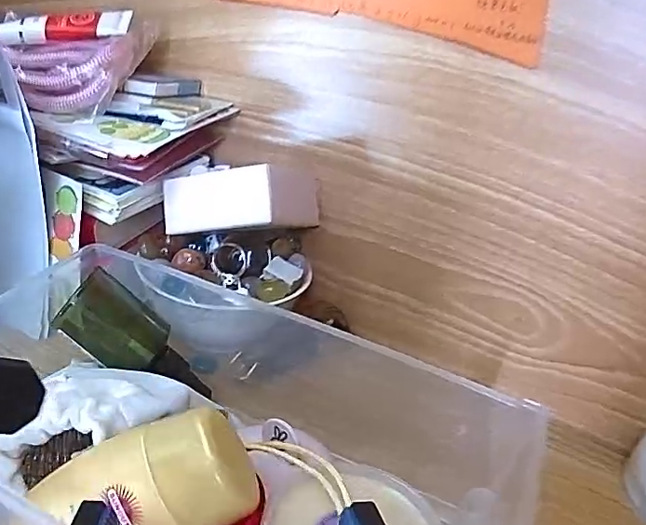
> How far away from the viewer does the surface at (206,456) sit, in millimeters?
169mm.
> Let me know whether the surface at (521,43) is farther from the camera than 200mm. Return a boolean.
True
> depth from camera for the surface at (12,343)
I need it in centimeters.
25.4cm.
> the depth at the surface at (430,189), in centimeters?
35.0cm.
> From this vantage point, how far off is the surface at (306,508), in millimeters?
183mm.
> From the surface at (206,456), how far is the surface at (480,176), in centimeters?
24.0cm.
